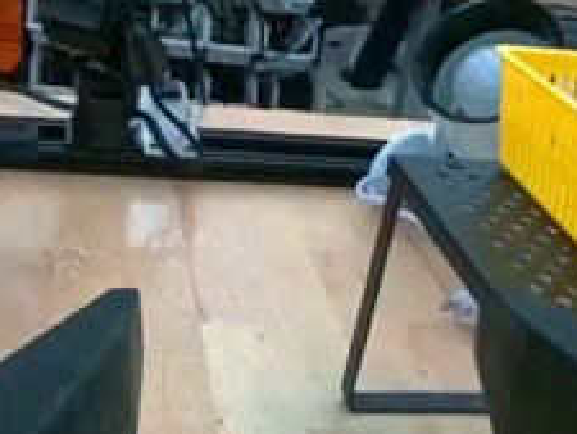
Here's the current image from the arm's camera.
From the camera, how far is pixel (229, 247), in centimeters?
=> about 61.9 cm
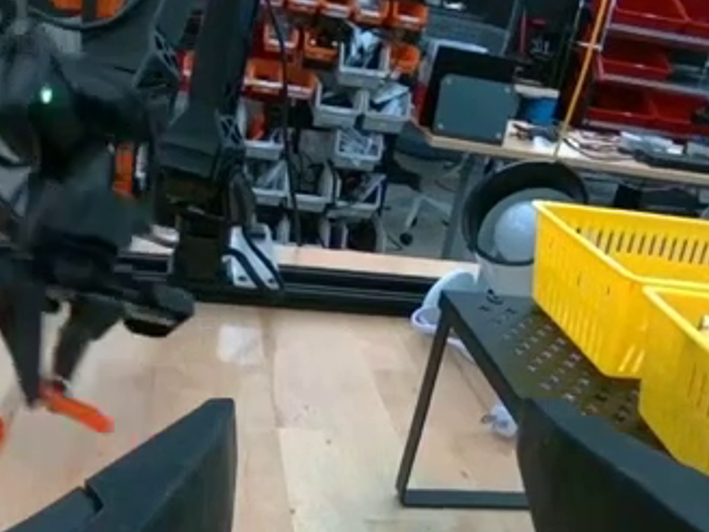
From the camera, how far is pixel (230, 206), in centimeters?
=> about 67.2 cm
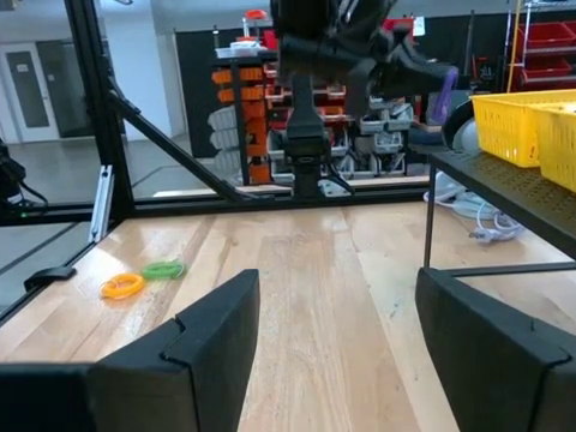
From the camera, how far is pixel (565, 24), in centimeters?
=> about 355.1 cm
